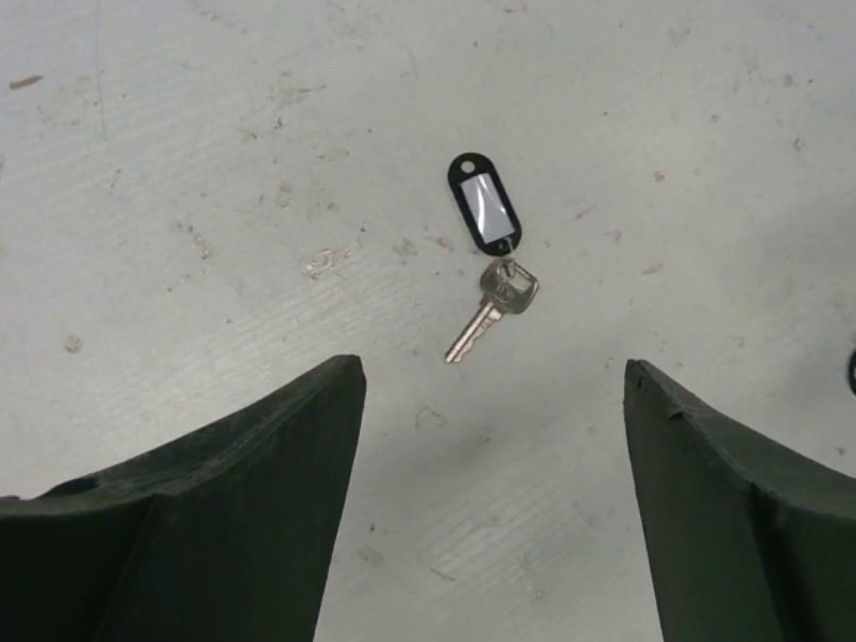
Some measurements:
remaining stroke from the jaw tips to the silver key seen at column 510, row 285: 10.0 cm
